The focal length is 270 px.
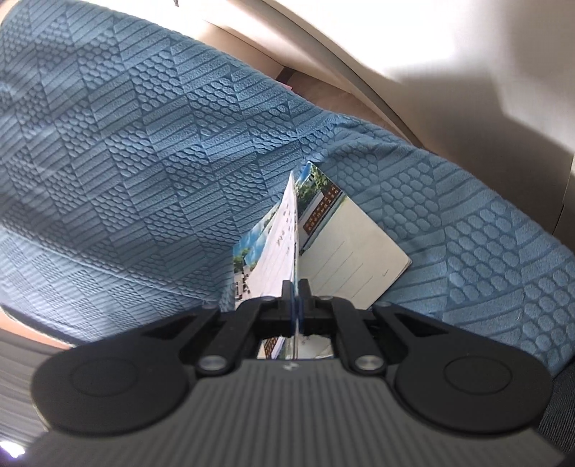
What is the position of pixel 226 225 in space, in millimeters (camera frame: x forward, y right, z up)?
(397, -98, 0)

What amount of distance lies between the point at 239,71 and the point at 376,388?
0.325 m

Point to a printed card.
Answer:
(283, 234)

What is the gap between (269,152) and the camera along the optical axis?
34.0cm

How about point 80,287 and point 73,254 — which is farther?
point 80,287

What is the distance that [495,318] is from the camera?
0.142 meters

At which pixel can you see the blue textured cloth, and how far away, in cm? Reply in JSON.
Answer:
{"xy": [151, 151], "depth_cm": 29.9}

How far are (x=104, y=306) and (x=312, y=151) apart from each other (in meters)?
0.466

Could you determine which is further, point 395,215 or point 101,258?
point 101,258

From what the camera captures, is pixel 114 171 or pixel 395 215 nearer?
pixel 395 215

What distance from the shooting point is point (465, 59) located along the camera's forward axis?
16.3 cm

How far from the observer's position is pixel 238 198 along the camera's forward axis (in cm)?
37.6

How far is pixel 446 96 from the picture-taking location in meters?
0.261

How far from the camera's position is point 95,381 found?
4.0cm

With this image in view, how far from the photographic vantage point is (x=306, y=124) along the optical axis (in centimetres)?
32.1

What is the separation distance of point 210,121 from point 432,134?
1.247 ft

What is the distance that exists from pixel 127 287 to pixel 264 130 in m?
0.344

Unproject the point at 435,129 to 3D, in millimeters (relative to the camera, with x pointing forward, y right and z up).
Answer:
(390, 249, 165)

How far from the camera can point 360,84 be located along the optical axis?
16.21 inches
